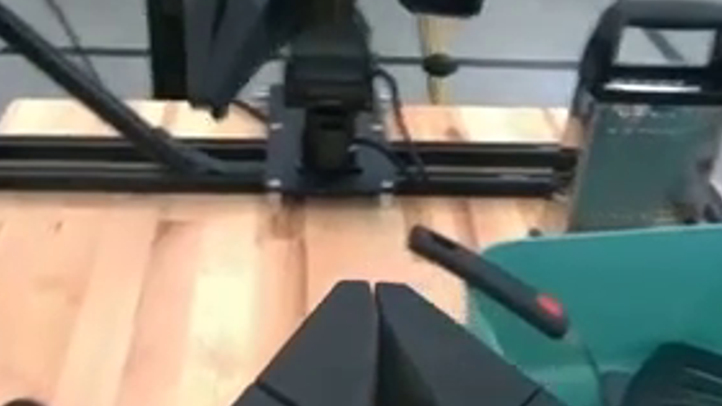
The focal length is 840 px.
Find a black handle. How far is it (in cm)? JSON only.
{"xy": [543, 312], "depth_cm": 52.6}
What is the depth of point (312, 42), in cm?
76.6
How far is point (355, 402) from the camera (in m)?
0.071
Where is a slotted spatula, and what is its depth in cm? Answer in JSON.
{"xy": [702, 399], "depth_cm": 54.9}
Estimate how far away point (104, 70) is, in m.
2.920
